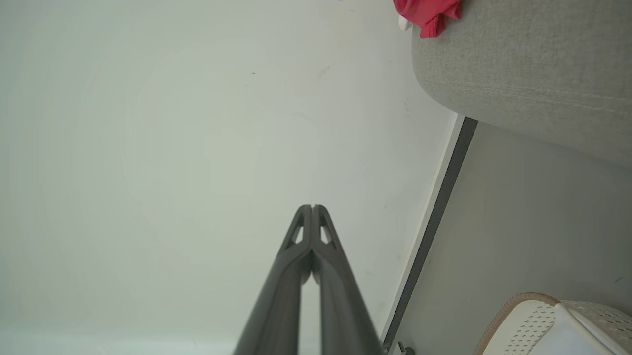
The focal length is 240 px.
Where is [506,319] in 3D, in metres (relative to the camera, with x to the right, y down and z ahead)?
(0.308, 0.197, 0.366)

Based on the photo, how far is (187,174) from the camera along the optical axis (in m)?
0.661

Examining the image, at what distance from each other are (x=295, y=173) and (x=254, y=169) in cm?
11.4

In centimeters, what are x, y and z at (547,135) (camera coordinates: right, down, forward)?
(21.1, -5.5, 20.5)

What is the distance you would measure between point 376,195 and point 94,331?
1.210m

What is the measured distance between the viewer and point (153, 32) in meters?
0.512

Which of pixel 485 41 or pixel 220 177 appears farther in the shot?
pixel 220 177

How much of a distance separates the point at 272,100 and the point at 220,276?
0.604m

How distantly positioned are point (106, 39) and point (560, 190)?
0.996 meters

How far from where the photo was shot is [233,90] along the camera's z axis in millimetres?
577

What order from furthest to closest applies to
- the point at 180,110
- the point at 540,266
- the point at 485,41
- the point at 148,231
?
the point at 148,231 > the point at 180,110 > the point at 540,266 > the point at 485,41

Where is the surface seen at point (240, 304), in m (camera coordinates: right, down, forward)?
(-0.274, 0.401, 0.885)

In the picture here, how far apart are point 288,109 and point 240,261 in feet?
1.679

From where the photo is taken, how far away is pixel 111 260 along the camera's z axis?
76.8 cm

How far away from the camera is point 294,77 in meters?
0.572

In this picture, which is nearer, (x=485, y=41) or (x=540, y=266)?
(x=485, y=41)

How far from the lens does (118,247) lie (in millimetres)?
747

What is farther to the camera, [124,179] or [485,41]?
[124,179]

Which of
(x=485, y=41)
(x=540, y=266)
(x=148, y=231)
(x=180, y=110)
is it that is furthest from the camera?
(x=148, y=231)

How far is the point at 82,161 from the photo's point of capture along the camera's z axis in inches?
24.48

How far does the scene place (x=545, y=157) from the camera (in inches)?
18.20

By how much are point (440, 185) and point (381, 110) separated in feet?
0.952

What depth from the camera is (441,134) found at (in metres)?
0.656
